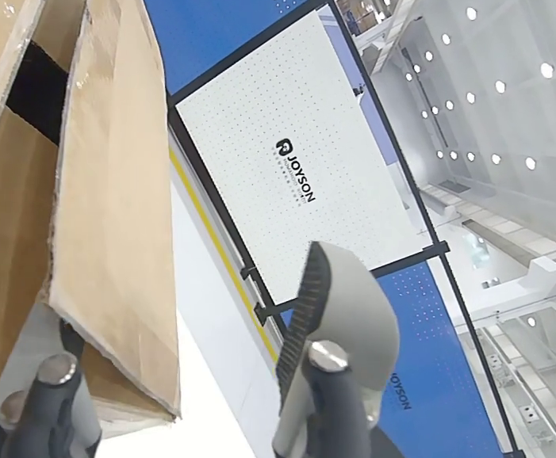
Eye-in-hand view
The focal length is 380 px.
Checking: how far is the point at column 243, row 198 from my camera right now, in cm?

247.1 cm

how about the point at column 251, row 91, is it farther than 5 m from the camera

no

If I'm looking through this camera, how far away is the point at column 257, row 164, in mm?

2404 mm

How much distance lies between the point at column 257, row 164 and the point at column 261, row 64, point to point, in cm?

57.6 cm

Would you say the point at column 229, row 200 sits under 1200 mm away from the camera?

no

